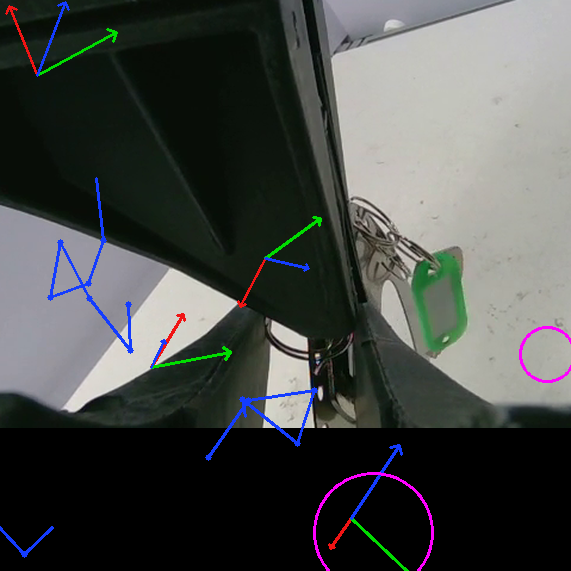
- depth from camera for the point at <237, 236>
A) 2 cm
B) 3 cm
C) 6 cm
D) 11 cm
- D
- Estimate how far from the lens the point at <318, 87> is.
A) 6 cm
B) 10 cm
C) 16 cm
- B
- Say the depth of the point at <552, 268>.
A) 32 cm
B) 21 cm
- A
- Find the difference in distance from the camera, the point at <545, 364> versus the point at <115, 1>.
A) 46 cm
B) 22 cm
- B
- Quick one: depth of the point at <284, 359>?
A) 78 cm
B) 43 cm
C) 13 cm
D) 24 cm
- B
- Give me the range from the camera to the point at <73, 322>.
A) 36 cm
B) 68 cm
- B
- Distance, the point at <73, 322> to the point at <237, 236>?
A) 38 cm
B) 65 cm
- B
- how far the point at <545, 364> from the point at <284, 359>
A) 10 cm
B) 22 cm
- B
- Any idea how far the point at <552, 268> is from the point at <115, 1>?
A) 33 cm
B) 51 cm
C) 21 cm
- A
